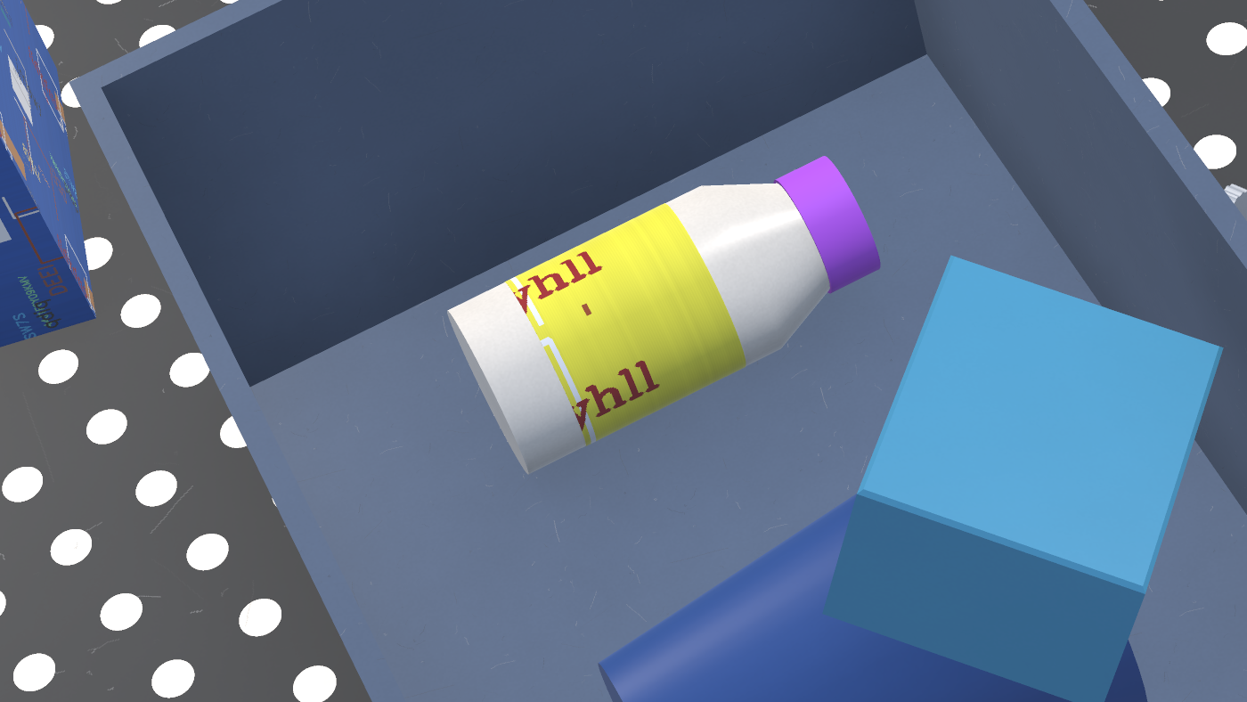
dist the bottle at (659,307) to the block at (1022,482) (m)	0.168
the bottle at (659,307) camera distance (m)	0.938
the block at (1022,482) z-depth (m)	0.788
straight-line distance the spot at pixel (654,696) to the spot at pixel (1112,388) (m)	0.117
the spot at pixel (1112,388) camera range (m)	0.809
